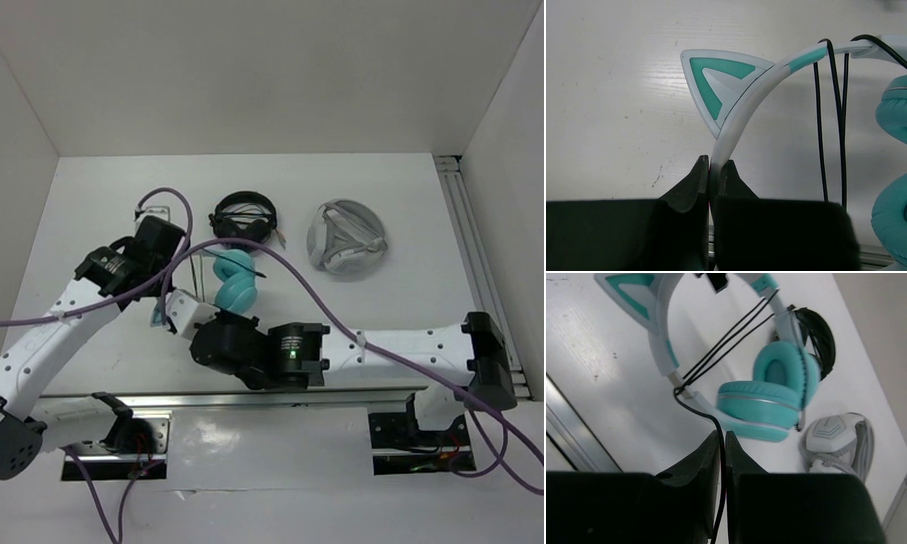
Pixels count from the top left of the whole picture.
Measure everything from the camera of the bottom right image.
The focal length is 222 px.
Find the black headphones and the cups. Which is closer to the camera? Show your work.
Black headphones: at (819, 335), depth ≈ 53.7 cm
Cups: at (772, 394), depth ≈ 21.0 cm
Compare the depths: 21.0 < 53.7
Answer: cups
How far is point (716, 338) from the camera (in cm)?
41.1
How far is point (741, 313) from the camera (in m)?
0.445
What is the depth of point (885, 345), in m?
0.612
